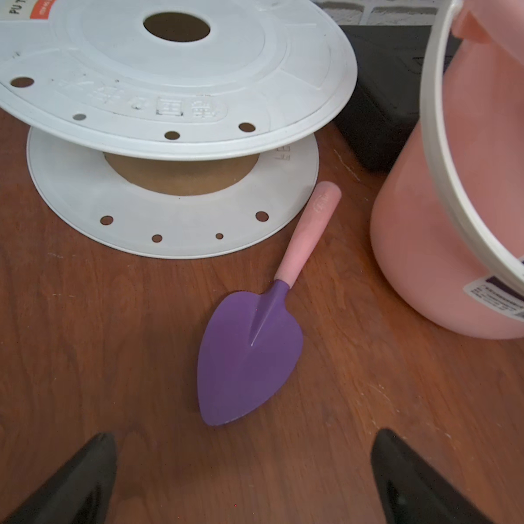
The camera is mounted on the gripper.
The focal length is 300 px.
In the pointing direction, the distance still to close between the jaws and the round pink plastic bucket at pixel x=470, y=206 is eight centimetres.
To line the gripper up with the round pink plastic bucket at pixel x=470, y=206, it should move eleven centimetres to the right and five centimetres up.
